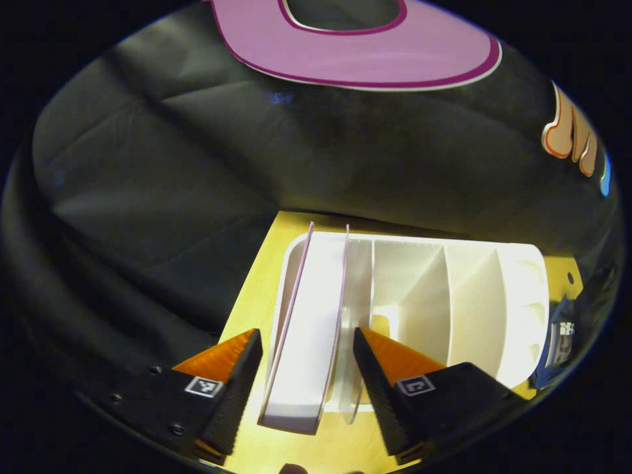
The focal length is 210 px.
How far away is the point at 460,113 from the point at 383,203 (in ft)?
0.590

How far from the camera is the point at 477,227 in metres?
0.277

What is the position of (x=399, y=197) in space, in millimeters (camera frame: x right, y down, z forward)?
(114, -62, 269)

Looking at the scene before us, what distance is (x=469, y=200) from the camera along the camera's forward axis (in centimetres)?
23.9

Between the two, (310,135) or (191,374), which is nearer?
(191,374)

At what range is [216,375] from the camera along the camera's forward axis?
68 millimetres

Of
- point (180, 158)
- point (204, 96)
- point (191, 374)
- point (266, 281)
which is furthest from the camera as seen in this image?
point (266, 281)

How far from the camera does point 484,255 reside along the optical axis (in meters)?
0.206

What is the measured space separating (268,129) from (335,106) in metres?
0.083

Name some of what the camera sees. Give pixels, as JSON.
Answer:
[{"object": "upright book", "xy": [309, 336]}]

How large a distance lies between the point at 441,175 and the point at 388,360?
23.8 cm

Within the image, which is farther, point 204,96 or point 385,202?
point 385,202

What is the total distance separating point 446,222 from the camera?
11.34 inches

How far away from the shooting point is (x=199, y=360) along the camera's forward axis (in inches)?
3.08

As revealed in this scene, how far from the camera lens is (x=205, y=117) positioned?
0.190 metres

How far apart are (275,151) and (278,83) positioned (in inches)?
3.92

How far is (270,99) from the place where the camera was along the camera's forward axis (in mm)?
175

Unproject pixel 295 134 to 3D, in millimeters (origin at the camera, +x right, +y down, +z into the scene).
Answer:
(-22, -133, 215)
